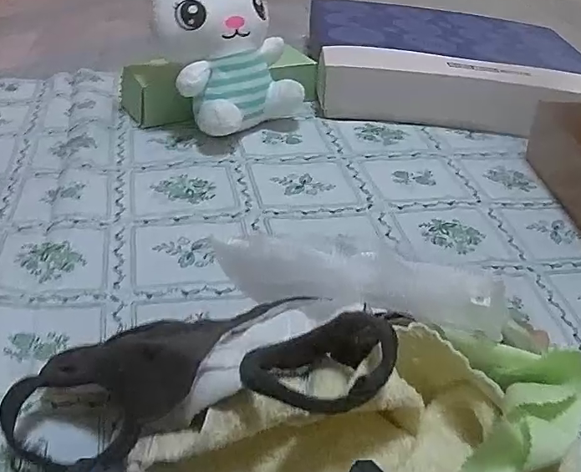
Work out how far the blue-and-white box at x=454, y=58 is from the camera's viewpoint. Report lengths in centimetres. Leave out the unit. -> 65.5
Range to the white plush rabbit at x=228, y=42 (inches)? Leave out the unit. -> 21.8
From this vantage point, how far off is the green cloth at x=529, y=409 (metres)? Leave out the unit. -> 0.267
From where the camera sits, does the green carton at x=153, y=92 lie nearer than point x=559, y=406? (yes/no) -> no
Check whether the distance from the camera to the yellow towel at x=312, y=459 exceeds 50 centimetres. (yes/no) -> no
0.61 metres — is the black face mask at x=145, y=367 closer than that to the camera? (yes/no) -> yes
